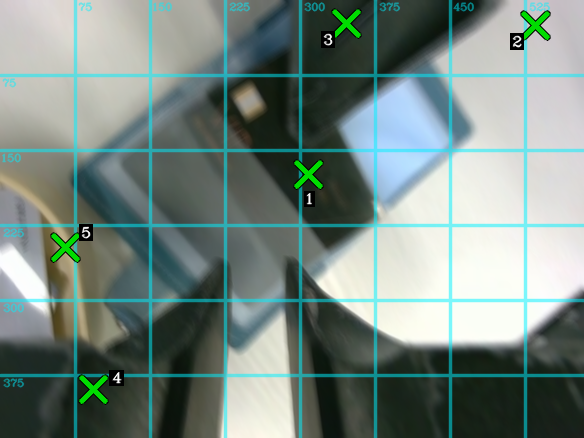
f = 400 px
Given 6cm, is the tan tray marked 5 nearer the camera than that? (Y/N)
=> N
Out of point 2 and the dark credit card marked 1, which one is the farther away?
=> Point 2
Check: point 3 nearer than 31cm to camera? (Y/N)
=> Y
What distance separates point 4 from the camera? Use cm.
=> 3.5cm
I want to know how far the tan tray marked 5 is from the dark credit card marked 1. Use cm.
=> 10.0cm
